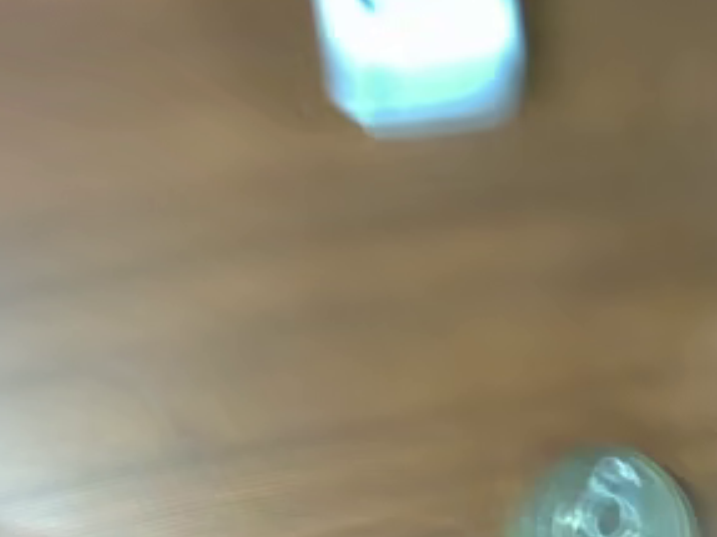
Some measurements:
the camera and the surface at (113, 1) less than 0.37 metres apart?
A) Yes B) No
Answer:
B) No
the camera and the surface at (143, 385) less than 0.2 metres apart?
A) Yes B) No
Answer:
B) No
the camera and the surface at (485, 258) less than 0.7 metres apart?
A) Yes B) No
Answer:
A) Yes
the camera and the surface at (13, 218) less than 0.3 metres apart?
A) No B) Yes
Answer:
A) No
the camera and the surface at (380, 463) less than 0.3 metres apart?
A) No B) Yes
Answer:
A) No
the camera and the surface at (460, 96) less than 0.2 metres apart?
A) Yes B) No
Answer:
B) No
